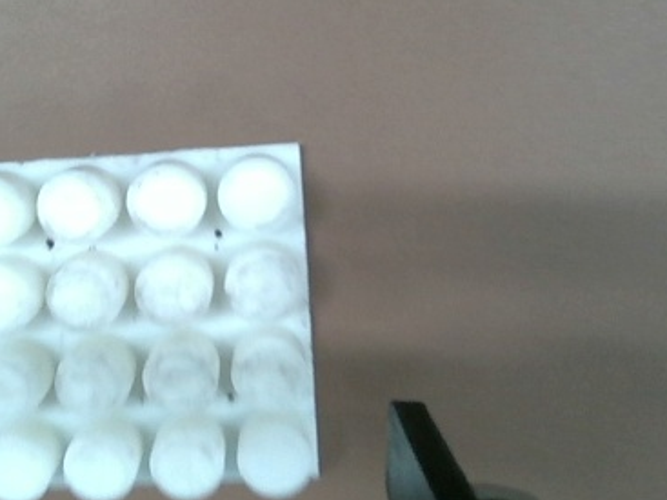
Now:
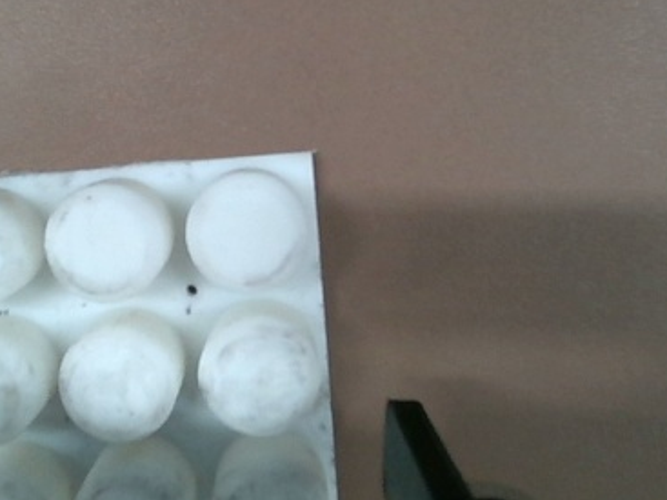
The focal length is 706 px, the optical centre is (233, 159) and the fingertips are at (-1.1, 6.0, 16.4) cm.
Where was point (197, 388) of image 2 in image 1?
[223, 294]
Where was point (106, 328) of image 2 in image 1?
[166, 256]
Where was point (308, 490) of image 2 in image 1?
[293, 358]
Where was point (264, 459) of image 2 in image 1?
[266, 338]
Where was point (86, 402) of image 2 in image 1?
[153, 303]
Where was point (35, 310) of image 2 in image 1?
[115, 246]
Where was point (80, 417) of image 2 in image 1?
[149, 312]
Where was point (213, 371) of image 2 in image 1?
[234, 283]
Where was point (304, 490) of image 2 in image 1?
[291, 358]
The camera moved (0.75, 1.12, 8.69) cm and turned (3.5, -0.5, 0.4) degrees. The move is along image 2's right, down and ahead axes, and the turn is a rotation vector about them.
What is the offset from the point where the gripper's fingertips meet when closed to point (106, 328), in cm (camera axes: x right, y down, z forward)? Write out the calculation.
In image 1: (166, 256)
Lens distortion: small
With the camera's turn undone = (166, 256) rotated by (-3.5, 0.5, -0.4) degrees = (172, 301)
Disparity in x = 172 - 106 = 66 px
Pixels from centre = 172 - 233 = -61 px
Depth = (focal length * move right - pixels from centre * move ahead) / disparity = (706 * 0.75 - (-61) * 8.69) / 66 = (529.5 - (-530.09)) / 66 = 1059.59 / 66 = 16.1 cm
Right of the camera = (x - centre x) * depth / focal length = (106 - 233) * 16.1 / 706 = -2.9 cm
Down from the camera = (y - centre y) * depth / focal length = (328 - 159) * 16.1 / 706 = 3.9 cm
Offset = (right, down, depth) - fingertips = (-2.9, 3.9, 16.1) - (-1.1, 6.0, 16.4) = (-1.8, -2.1, -0.3) cm
Would the fingertips close on that exact spot? no
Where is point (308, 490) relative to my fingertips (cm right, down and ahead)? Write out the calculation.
In image 1: (293, 358)
Lens distortion: small
With the camera's turn undone = (293, 358) rotated by (-3.5, 0.5, -0.4) degrees = (302, 405)
Disparity in y = 405 - 490 = -85 px
Pixels from centre = 405 - 159 = 246 px
Depth = (focal length * move down - pixels from centre * move ahead) / disparity = (706 * 1.12 - 246 * 8.69) / (-85) = (790.72 - 2137.74) / (-85) = -1347.02 / (-85) = 15.8 cm
Right of the camera = (x - centre x) * depth / focal length = (308 - 233) * 15.8 / 706 = 1.7 cm
Down from the camera = (y - centre y) * depth / focal length = (490 - 159) * 15.8 / 706 = 7.4 cm
Offset = (right, down, depth) - fingertips = (1.7, 7.4, 15.8) - (-1.1, 6.0, 16.4) = (2.8, 1.4, -0.6) cm
Would the fingertips close on that exact spot? maybe
